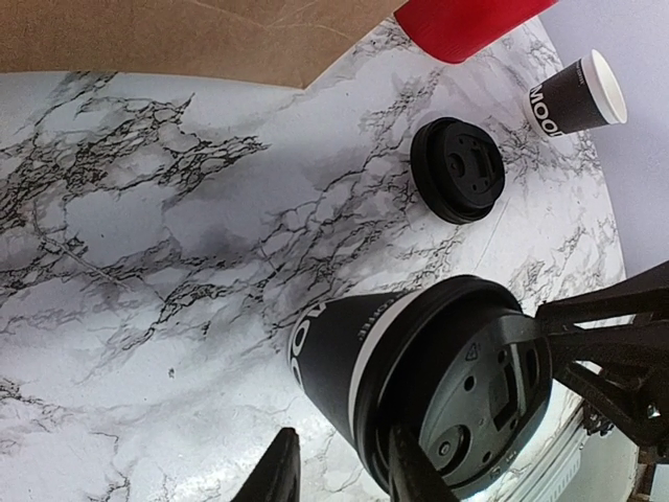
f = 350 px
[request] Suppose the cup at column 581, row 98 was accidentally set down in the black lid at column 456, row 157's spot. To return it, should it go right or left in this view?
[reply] right
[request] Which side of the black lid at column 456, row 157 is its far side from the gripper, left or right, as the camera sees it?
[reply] right
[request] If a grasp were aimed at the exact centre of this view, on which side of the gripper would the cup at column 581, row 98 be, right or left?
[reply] right
